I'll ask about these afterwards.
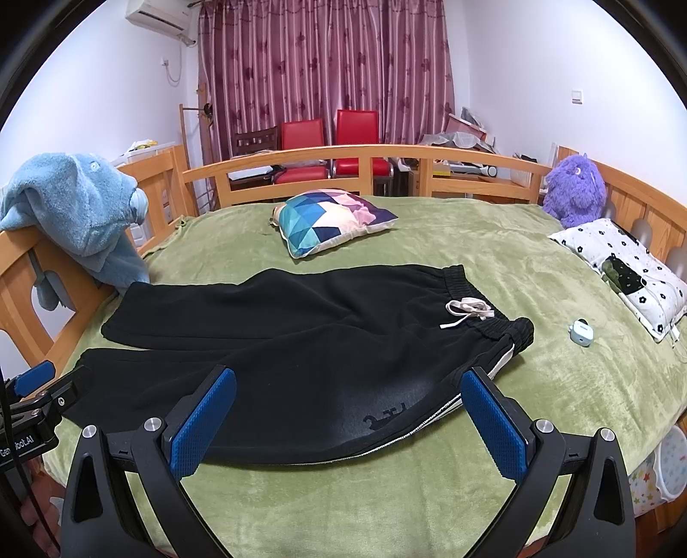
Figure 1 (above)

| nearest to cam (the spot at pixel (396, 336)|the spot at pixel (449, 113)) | the spot at pixel (396, 336) |
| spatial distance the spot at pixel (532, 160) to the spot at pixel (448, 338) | 162.2 centimetres |
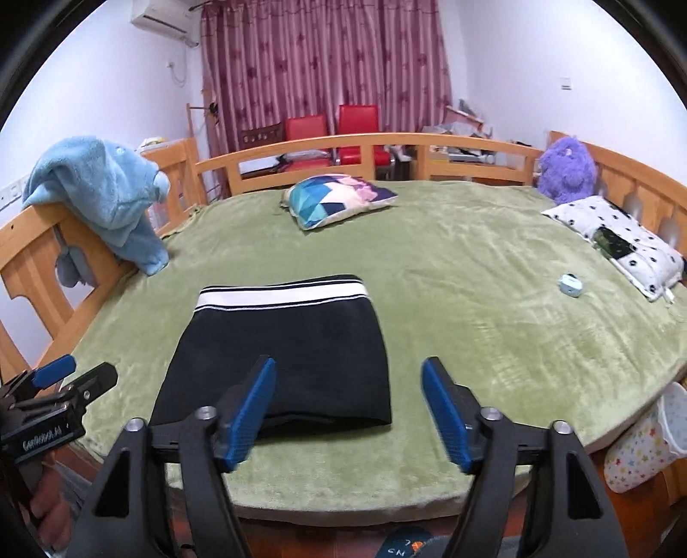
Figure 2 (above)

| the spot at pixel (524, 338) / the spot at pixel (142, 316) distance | 81.7 centimetres |
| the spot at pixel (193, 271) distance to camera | 66.3 centimetres |
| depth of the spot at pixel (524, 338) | 38.0 centimetres |
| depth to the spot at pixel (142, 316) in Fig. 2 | 50.4 centimetres |
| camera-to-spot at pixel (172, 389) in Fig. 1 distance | 34.6 centimetres |
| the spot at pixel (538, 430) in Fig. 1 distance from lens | 6.3 centimetres |
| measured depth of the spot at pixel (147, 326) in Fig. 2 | 47.3 centimetres |
